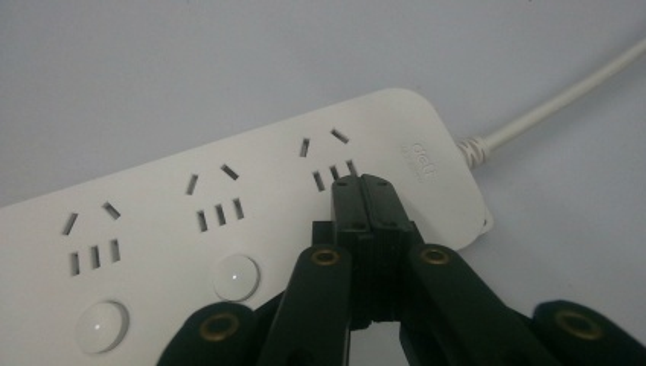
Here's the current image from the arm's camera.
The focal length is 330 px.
<question>Let me know the depth of pixel (566, 49). Answer in cm.</question>
<answer>17.6 cm</answer>
<question>depth of pixel (49, 162)
Answer in cm.</question>
<answer>15.5 cm</answer>
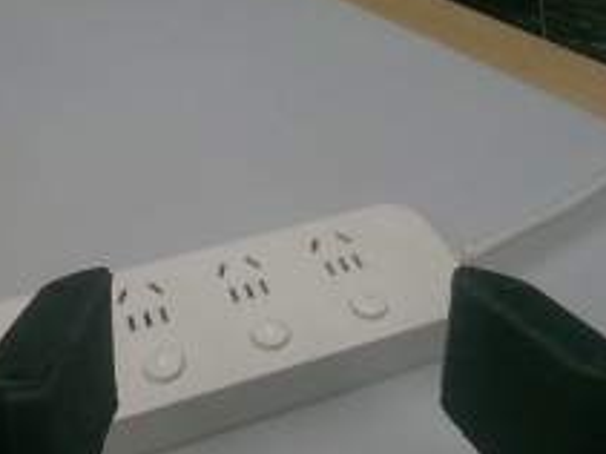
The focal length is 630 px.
<question>Let me know the depth of pixel (604, 277). Answer in cm.</question>
<answer>31.7 cm</answer>
<question>depth of pixel (242, 303)
Answer in cm.</question>
<answer>24.4 cm</answer>
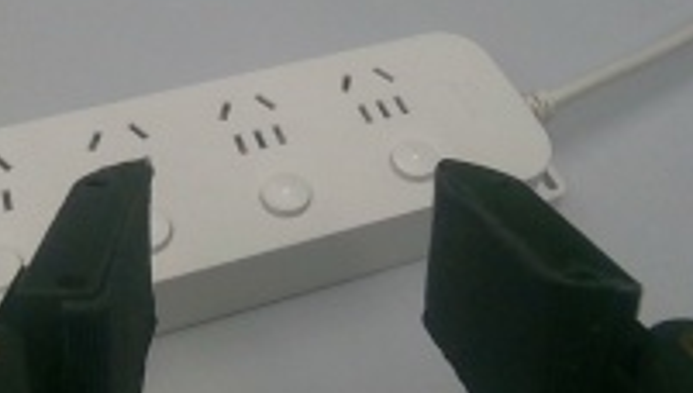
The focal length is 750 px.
<question>Let me know the depth of pixel (122, 87). Answer in cm.</question>
<answer>27.5 cm</answer>
<question>depth of pixel (239, 332)
Answer in cm.</question>
<answer>22.7 cm</answer>
